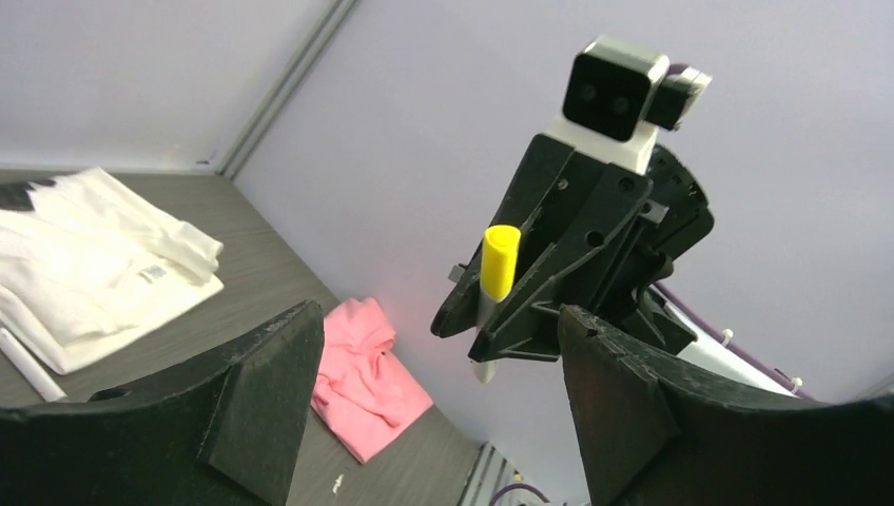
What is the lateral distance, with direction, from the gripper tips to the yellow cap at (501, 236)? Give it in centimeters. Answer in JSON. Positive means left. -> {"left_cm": -2.1}
